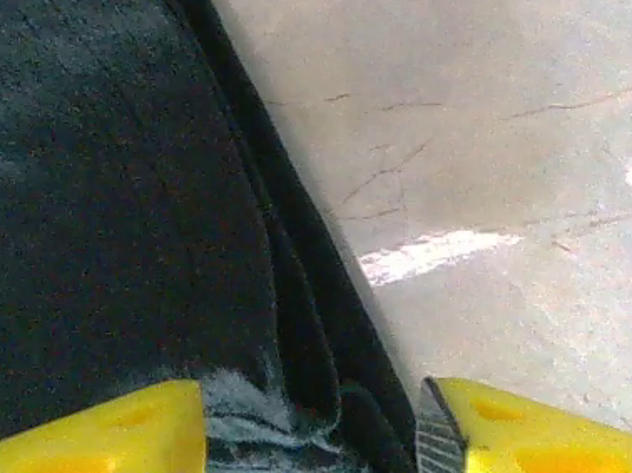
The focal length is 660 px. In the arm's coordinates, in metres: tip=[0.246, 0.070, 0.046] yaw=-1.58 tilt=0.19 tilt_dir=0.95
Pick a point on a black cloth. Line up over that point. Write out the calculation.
Black cloth: at (44, 209)
Going straight down, the gripper lands at: (337, 297)
Gap right in the picture ≈ -0.055 m
Gap up in the picture ≈ 0.016 m
Picture right, in the arm's axes = (cos(yaw), sin(yaw)) = (cos(-1.58), sin(-1.58)) = (-0.009, -1.000)
Picture up, in the arm's axes = (-sin(yaw), cos(yaw)) = (1.000, -0.009)
Move = gap right × picture right + gap up × picture up = -0.055 × (-0.009, -1.000) + 0.016 × (1.000, -0.009) = (0.016, 0.055) m
Target = tip + move = (0.246, 0.070) + (0.016, 0.055) = (0.262, 0.125) m
Length of the move = √(0.016² + 0.055²) = 0.057 m
Lined up before the move (within 0.02 m)? 0.057 ≥ 0.02, so no
